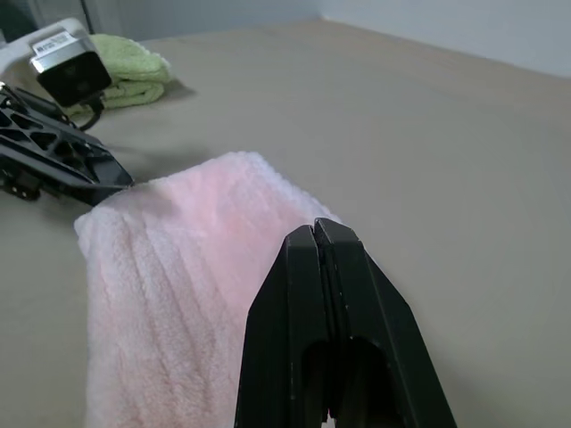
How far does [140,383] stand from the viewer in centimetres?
13.1

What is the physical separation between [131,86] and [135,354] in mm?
361

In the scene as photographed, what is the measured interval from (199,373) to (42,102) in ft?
0.663

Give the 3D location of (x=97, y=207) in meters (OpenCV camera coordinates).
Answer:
(-0.111, -0.003, 0.213)

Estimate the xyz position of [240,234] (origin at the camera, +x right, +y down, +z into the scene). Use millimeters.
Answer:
(-22, 12, 193)

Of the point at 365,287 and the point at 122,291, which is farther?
the point at 122,291

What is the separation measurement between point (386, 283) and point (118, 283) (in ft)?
0.456

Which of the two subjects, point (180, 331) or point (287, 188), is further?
point (287, 188)

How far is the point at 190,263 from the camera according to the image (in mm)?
182

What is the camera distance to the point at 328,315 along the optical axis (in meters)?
0.064

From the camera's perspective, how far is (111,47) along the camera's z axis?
17.32 inches

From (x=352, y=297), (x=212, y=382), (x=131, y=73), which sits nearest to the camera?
(x=352, y=297)

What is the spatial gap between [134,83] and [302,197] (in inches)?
12.56

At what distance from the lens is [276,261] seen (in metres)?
0.076

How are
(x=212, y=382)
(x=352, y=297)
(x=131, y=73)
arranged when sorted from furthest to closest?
(x=131, y=73) > (x=212, y=382) > (x=352, y=297)

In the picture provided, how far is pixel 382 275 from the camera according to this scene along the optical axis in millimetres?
72

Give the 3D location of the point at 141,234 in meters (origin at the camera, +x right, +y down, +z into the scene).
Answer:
(-0.077, 0.012, 0.193)

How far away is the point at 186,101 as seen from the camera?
1.442 ft

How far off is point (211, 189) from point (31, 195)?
10.6 cm

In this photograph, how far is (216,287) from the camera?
0.561 feet

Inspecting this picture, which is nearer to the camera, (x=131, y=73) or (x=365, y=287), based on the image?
(x=365, y=287)

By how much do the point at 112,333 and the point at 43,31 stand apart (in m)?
0.189

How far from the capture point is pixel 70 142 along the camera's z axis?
21.9cm
